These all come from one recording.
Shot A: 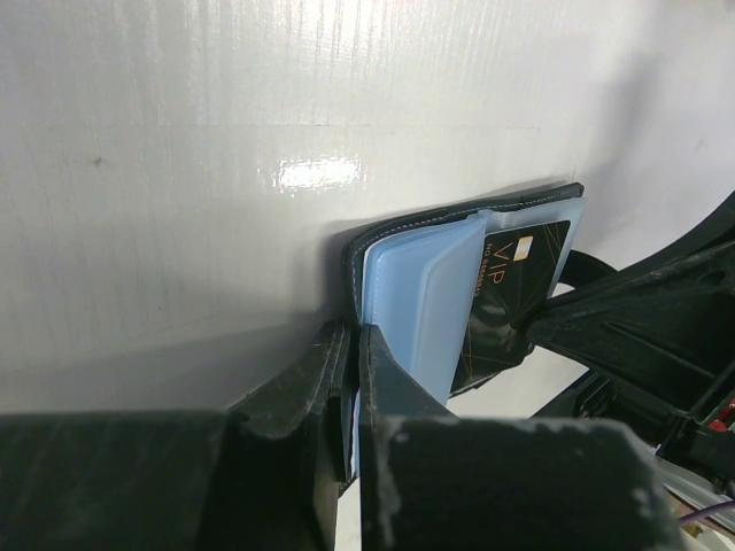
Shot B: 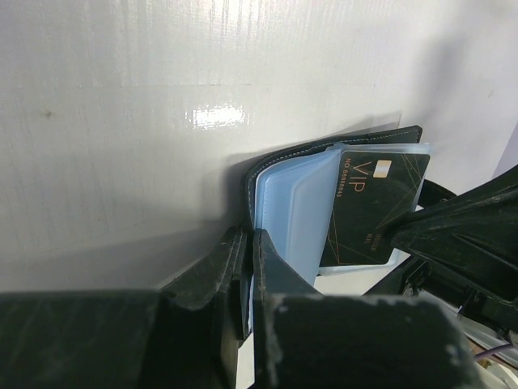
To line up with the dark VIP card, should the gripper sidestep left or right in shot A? right
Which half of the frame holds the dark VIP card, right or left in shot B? right
